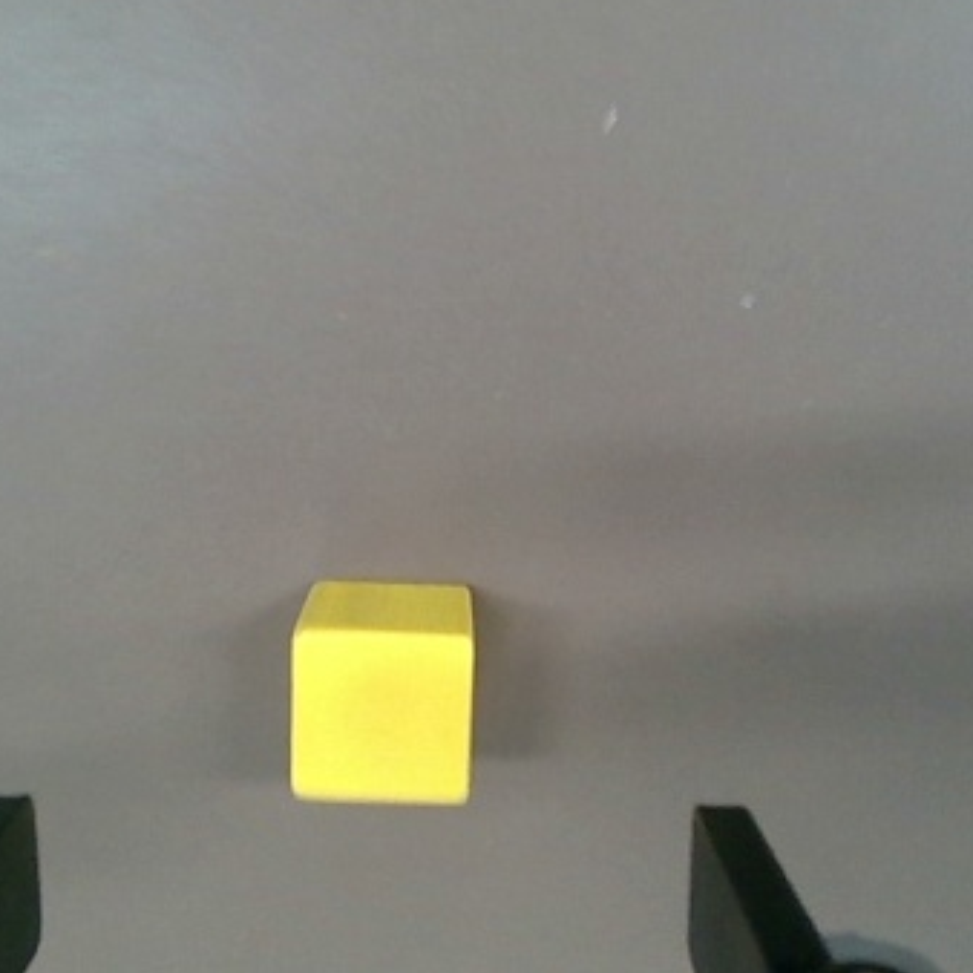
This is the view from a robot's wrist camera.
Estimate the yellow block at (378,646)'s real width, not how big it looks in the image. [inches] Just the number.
1.8
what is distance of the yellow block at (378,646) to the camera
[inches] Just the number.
11.7
